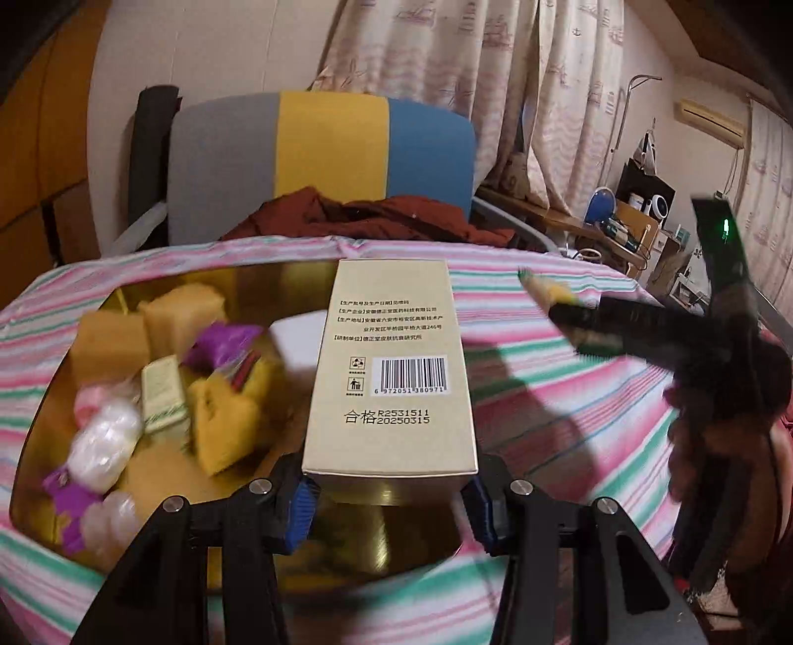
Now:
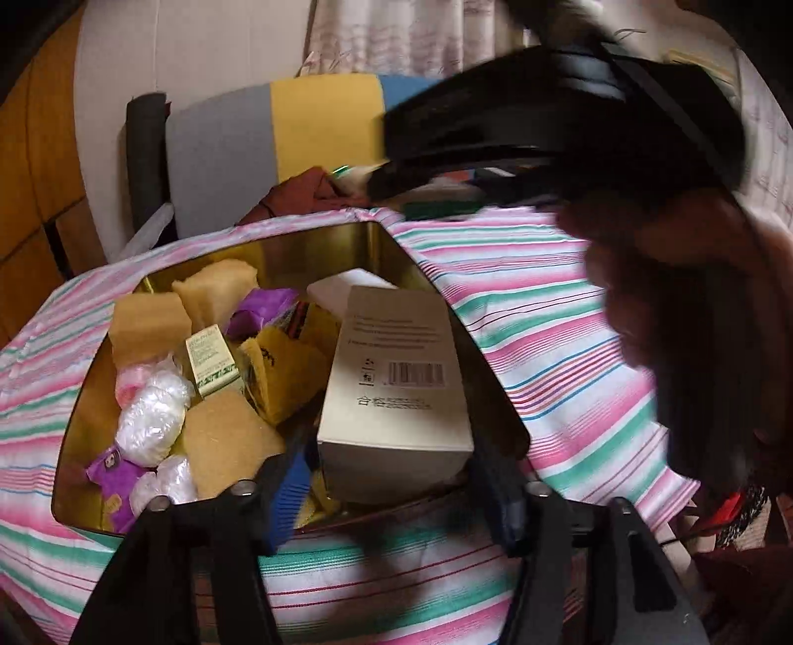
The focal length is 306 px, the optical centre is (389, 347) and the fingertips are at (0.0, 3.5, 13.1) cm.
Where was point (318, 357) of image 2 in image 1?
[256, 415]
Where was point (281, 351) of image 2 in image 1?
[225, 401]
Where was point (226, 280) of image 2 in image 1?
[189, 309]
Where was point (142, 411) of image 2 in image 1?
[94, 436]
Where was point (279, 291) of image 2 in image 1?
[241, 328]
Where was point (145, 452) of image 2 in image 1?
[94, 479]
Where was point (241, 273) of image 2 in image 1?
[205, 303]
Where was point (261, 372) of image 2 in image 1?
[200, 422]
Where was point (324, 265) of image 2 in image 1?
[295, 301]
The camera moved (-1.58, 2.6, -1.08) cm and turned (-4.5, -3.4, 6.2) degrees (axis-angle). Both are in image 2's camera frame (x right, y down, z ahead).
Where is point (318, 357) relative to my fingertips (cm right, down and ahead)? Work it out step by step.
Same point in image 1: (256, 415)
Lens distortion: too large to triangulate
Depth ≈ 17.8 cm
Right of the camera = (x - centre x) · depth / focal length = (318 - 389) · 17.8 / 306 = -4.1 cm
Down from the camera = (y - centre y) · depth / focal length = (357 - 347) · 17.8 / 306 = 0.6 cm
Offset = (right, down, depth) - fingertips = (-4.1, 0.6, 17.8) - (0.0, 3.5, 13.1) = (-4.1, -2.9, 4.7) cm
Would the fingertips close on that exact spot? no
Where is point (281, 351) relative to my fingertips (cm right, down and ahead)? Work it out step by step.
Same point in image 1: (225, 401)
Lens distortion: too large to triangulate
Depth ≈ 17.1 cm
Right of the camera ≈ -6.3 cm
Down from the camera ≈ 0.2 cm
Offset = (right, down, depth) - fingertips = (-6.3, 0.2, 17.1) - (0.0, 3.5, 13.1) = (-6.3, -3.3, 4.0) cm
Would the fingertips close on that exact spot? no
